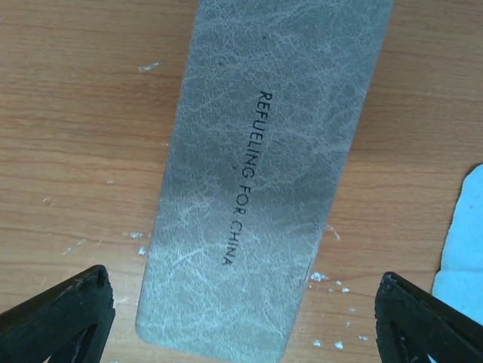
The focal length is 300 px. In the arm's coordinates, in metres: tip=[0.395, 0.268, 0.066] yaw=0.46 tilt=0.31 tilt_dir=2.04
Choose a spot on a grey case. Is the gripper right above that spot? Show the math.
Grey case: at (279, 73)
Spot straight below the gripper: (246, 255)
Offset right in the image ≈ 0.012 m
Offset up in the image ≈ 0.068 m
Image right, in the arm's axes = (cos(yaw), sin(yaw)) = (cos(0.46), sin(0.46)) = (0.896, 0.444)
Image up, in the arm's axes = (-sin(yaw), cos(yaw)) = (-0.444, 0.896)
Move = offset right · image right + offset up · image up = 0.012 · (0.896, 0.444) + 0.068 · (-0.444, 0.896) = (-0.019, 0.066) m
Goal = tip + move = (0.395, 0.268) + (-0.019, 0.066) = (0.376, 0.334) m
Distance to move = √((-0.019)² + 0.066²) = 0.069 m
Lined up (within 0.02 m)? 0.069 ≥ 0.02, so no
